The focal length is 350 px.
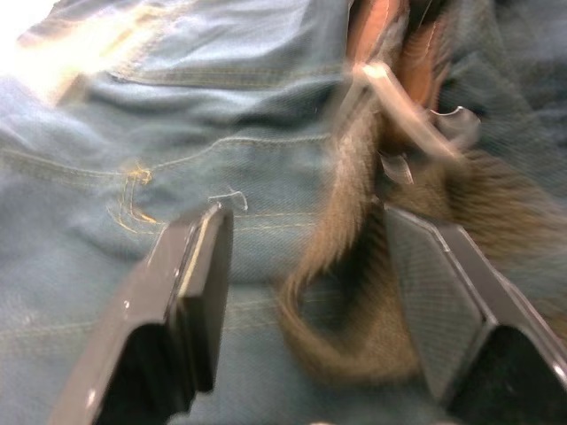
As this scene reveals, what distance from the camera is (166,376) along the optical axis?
0.210 ft

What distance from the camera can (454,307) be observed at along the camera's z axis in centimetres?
6.7

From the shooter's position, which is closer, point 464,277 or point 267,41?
point 464,277

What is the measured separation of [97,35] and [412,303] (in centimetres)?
35.1

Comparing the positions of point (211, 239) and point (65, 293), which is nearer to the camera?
point (211, 239)

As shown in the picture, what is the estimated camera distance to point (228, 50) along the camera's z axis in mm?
216

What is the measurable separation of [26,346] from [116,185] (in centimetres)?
8.2

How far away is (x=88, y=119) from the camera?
21.9cm

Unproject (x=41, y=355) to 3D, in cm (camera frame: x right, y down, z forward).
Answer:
(-10.1, 6.0, 14.2)

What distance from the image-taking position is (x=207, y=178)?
0.162 metres

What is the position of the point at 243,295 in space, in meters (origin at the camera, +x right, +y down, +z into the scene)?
(-0.014, 0.030, 0.123)

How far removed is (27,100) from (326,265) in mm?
280

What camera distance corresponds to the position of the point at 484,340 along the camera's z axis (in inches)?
2.37

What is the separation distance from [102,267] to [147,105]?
104 millimetres

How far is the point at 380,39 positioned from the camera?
14.0 cm

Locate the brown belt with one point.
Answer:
(345, 265)

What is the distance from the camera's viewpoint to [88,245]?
0.541 ft

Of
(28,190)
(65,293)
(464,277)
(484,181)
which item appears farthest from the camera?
(28,190)

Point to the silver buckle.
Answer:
(417, 124)
